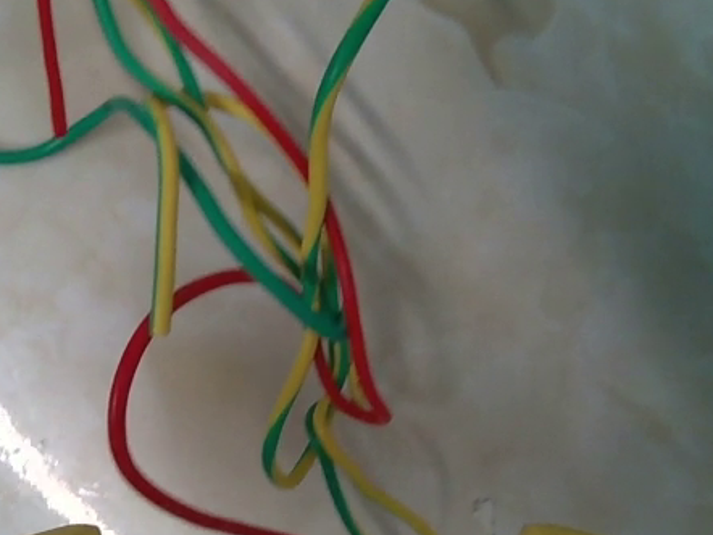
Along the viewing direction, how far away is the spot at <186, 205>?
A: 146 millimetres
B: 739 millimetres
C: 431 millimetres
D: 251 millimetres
A: 146 millimetres
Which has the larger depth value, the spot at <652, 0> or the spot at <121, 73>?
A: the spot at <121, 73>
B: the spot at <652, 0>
B: the spot at <652, 0>
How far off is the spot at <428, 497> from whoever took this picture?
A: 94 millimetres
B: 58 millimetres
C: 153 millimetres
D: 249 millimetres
C: 153 millimetres
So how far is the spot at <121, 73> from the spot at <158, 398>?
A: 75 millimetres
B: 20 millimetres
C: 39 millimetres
A: 75 millimetres
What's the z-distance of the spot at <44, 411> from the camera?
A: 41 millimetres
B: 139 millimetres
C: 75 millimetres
B: 139 millimetres
